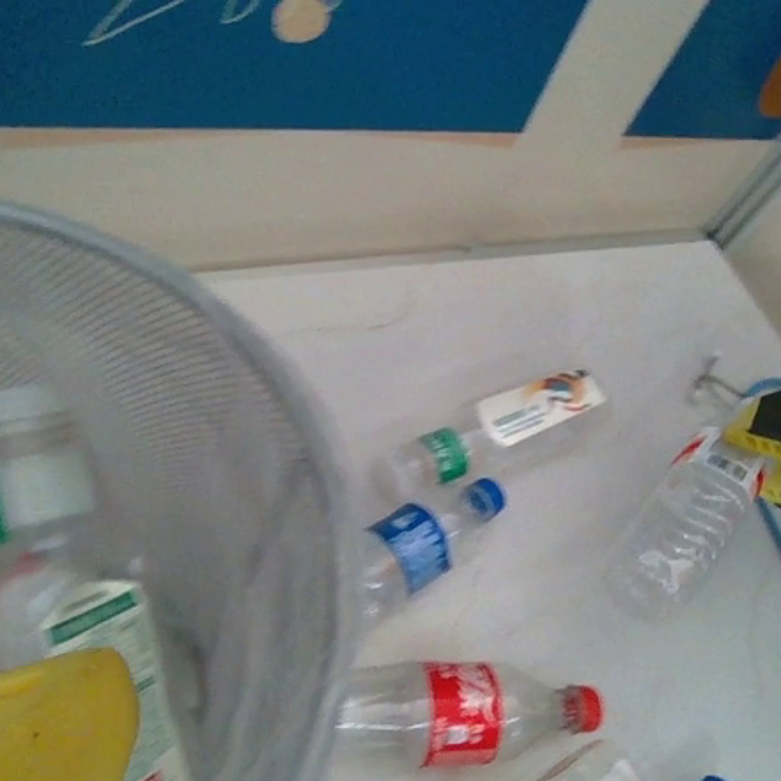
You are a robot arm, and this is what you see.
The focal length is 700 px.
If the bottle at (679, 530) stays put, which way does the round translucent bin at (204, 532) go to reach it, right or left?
right
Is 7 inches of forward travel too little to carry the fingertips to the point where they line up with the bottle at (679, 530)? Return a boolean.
true
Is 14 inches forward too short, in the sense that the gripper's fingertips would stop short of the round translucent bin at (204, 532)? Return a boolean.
false
